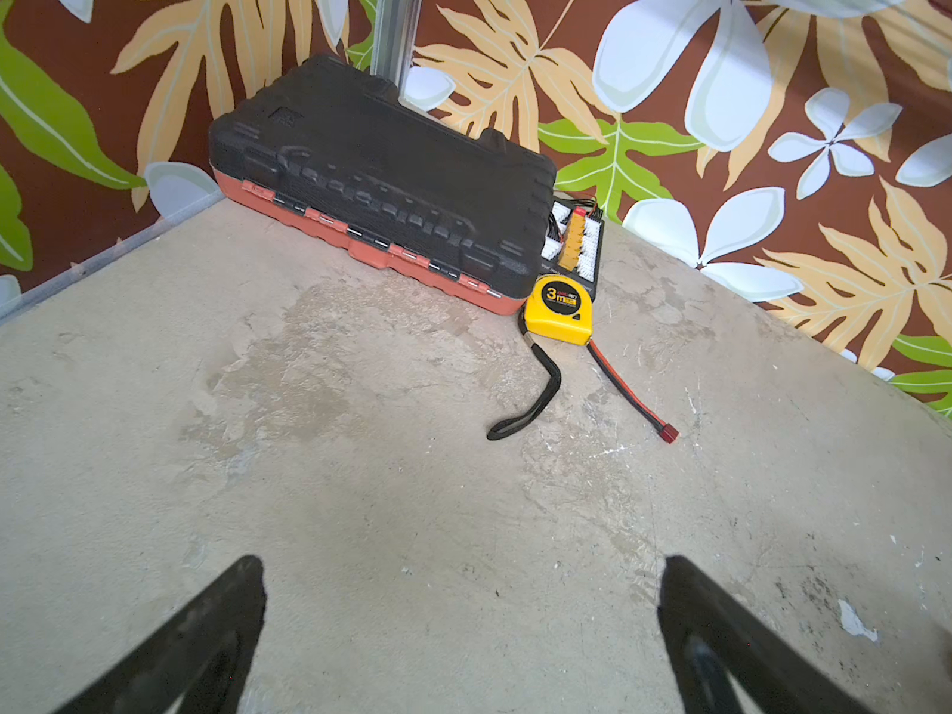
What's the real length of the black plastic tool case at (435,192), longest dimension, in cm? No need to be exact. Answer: Around 26 cm
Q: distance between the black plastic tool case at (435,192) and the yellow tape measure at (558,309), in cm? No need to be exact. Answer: Around 13 cm
